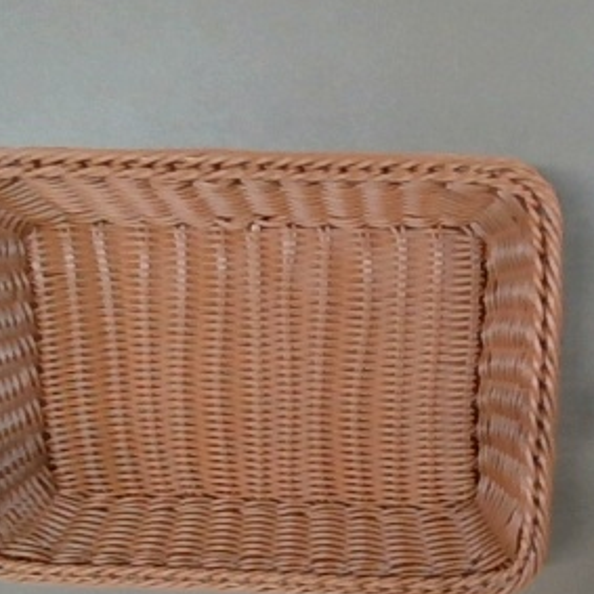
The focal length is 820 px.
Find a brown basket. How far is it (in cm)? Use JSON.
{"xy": [242, 162], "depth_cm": 42.4}
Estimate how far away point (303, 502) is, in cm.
51.9
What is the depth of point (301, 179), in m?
0.427
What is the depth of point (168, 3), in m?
0.459
